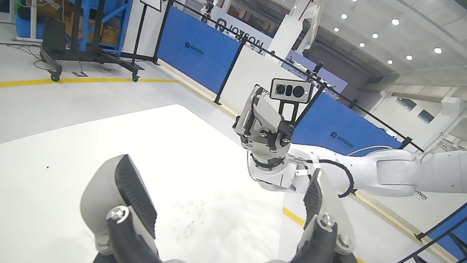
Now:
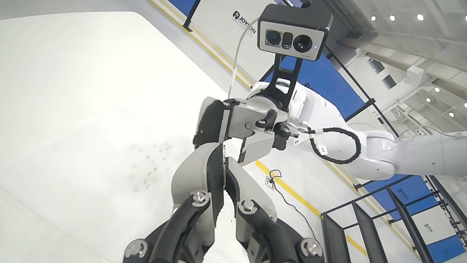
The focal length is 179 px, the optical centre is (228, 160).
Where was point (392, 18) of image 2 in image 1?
[409, 57]
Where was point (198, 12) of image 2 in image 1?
[225, 89]
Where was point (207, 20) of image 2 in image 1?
[233, 94]
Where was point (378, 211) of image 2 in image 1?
[450, 262]
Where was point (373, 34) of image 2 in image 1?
[394, 75]
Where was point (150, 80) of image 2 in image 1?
[189, 152]
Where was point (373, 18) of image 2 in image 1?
[389, 61]
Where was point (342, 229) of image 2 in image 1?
out of view
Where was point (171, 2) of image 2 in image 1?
[204, 85]
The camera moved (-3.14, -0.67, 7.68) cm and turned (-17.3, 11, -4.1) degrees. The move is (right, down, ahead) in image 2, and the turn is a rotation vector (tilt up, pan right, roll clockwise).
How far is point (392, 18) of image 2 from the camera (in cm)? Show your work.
Match in image 1: (409, 57)
Lens distortion: too large to triangulate
Depth by eye: about 430.8 cm
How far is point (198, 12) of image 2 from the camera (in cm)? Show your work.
Match in image 1: (225, 89)
Lens distortion: too large to triangulate
Depth by eye: about 250.8 cm
